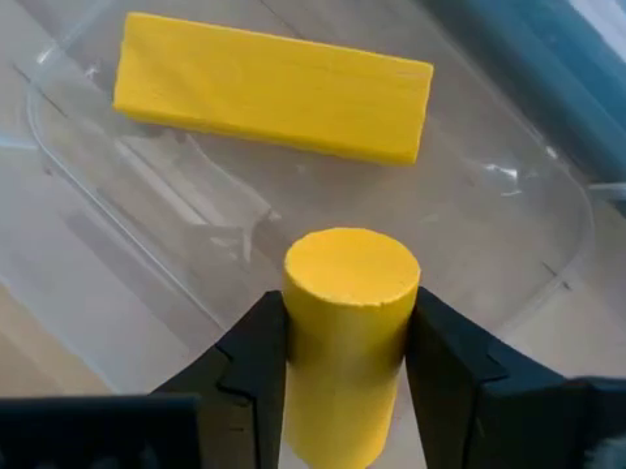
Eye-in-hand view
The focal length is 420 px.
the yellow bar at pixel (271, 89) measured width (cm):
3.0
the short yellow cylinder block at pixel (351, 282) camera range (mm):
86
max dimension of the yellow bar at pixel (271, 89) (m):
0.090
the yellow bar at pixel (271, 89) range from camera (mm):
120
